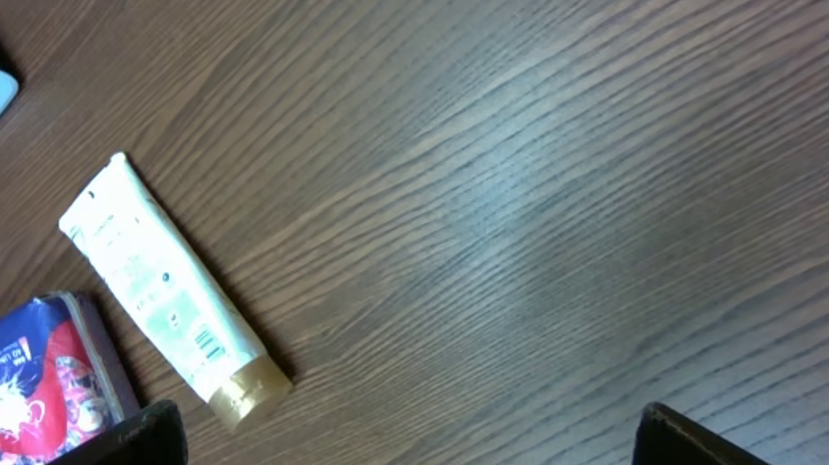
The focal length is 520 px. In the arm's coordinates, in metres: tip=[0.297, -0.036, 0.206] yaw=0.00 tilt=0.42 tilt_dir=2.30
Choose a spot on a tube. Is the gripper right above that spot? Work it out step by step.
Tube: pixel (115, 222)
Spot straight below the gripper: (515, 259)
Gap right in the picture: about -0.277 m
Gap up in the picture: about 0.015 m
Picture right, in the arm's axes = (cos(yaw), sin(yaw)) = (cos(0.00), sin(0.00)) = (1.000, 0.000)
Picture up, in the arm's axes = (-sin(yaw), cos(yaw)) = (0.000, 1.000)
Move = gap right * picture right + gap up * picture up = -0.277 * (1.000, 0.000) + 0.015 * (0.000, 1.000) = (-0.277, 0.015) m
Target = tip + move = (0.297, -0.036) + (-0.277, 0.015) = (0.020, -0.021) m
Distance to move = sqrt((-0.277)^2 + 0.015^2) = 0.277 m
Lined up (within 0.02 m)? 0.277 >= 0.02, so no
